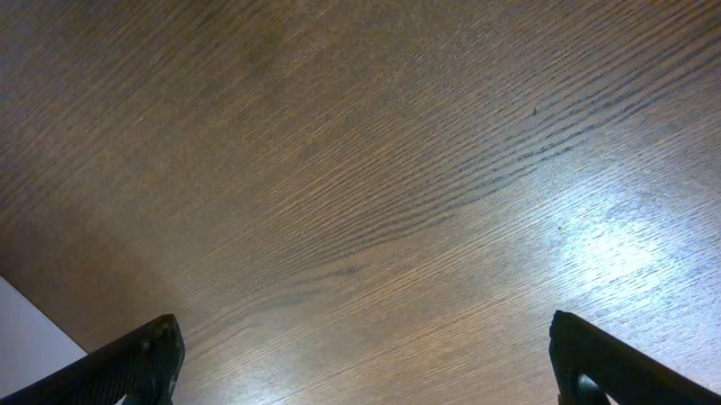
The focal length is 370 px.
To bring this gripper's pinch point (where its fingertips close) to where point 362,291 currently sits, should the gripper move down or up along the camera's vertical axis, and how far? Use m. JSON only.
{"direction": "down", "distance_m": 0.033}

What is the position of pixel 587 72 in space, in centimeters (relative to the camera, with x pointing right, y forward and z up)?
(13.1, 20.7, 7.4)

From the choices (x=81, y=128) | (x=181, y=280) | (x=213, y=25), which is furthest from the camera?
(x=181, y=280)

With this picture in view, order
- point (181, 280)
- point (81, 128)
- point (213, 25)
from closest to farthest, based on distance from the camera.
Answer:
point (213, 25) < point (81, 128) < point (181, 280)

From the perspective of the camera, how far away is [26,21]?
0.23 metres

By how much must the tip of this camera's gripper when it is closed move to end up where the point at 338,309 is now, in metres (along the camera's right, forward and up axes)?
(-0.014, 0.185, -0.048)

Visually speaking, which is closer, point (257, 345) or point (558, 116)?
point (558, 116)

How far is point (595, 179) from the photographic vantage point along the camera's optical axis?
0.23 metres

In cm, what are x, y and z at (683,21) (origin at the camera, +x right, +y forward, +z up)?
(17.4, 19.4, 9.6)

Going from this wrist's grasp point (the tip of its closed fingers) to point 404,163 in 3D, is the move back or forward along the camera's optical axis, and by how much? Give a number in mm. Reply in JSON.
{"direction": "forward", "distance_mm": 140}

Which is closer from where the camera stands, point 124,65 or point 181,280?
point 124,65

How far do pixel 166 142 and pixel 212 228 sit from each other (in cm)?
6.7

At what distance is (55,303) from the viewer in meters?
0.30

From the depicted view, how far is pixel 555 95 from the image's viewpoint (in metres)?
0.21

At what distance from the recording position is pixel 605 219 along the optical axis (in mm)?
236

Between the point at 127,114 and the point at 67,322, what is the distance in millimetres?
200

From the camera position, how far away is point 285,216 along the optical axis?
256 mm

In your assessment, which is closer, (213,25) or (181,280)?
(213,25)

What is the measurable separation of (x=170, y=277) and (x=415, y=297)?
18.9cm

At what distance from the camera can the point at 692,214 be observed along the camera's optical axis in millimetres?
230

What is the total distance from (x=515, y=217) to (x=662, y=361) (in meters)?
0.17

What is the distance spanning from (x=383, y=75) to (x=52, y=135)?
0.23 metres

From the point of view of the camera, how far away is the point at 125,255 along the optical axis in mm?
280

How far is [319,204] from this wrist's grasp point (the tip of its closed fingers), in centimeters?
16.1

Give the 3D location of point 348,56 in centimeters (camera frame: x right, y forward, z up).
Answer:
(-0.5, 21.5, 8.5)

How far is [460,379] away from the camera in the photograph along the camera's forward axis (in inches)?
11.54

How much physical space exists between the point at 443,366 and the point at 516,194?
5.92 inches
